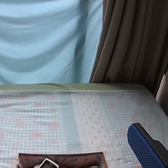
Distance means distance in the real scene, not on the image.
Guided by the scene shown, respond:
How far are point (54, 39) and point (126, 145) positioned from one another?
769 mm

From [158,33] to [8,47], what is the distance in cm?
101.3

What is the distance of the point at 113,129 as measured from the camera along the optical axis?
2.749 ft

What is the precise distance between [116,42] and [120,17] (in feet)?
0.542

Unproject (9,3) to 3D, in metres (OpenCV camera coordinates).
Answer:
(-0.440, -0.502, 0.783)

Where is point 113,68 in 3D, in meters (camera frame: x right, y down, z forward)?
(0.201, -0.110, 1.057)

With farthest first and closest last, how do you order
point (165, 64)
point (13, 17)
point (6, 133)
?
point (165, 64) → point (13, 17) → point (6, 133)

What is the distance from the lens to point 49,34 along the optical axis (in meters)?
0.958

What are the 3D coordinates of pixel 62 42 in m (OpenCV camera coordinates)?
(-0.136, -0.277, 0.994)

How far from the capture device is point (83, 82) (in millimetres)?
1201

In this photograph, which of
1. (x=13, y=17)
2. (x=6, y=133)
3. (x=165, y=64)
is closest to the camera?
(x=6, y=133)

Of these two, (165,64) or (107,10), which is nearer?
(107,10)

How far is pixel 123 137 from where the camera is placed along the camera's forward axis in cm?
79.5

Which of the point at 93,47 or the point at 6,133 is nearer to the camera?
the point at 6,133

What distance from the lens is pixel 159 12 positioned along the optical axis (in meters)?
0.869

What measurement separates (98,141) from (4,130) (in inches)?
18.85

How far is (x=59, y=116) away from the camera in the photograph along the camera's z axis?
845 millimetres

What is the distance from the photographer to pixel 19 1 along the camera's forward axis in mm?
788

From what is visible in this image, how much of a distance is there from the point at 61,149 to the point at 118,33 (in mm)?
736

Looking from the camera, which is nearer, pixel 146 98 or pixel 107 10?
pixel 107 10

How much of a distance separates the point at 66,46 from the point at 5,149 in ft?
2.412

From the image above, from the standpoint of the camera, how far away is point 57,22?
0.924 meters

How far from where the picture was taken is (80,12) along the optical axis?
3.008 ft
